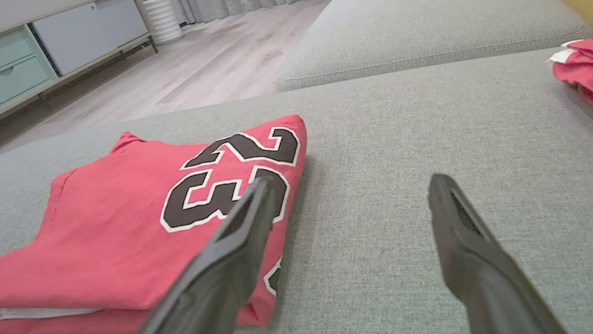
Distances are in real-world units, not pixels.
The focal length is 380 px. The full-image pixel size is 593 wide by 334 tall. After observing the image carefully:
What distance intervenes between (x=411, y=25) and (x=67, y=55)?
2.342m

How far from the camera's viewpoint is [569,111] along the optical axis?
0.853ft

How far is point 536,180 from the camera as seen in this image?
0.702 ft

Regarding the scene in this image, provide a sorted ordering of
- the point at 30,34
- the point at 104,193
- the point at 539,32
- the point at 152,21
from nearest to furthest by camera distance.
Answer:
the point at 104,193
the point at 539,32
the point at 30,34
the point at 152,21

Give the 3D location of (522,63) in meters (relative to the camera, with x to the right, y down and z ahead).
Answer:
(0.235, -0.108, 0.365)

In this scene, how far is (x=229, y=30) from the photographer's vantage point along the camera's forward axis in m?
3.217

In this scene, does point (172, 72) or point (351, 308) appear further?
point (172, 72)

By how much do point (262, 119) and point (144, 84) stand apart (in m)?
2.176

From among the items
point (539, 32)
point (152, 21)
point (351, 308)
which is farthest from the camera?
point (152, 21)

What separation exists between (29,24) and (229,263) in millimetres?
2645

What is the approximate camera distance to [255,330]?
0.198 meters

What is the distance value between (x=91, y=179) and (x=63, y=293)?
105 mm

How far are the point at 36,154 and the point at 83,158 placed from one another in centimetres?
13.8

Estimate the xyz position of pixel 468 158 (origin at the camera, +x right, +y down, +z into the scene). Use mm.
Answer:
(118, -5, 248)

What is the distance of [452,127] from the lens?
0.284m

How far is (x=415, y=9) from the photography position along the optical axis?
0.690m

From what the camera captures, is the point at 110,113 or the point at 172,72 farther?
the point at 172,72

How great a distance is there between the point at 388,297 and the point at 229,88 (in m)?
1.761

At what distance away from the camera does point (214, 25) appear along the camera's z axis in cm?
356.6

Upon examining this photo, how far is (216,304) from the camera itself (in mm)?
75

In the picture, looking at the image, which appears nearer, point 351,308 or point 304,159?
point 351,308

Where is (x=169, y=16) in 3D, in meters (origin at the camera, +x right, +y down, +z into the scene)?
(-1.058, -1.268, 3.307)

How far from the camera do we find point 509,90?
31.2cm
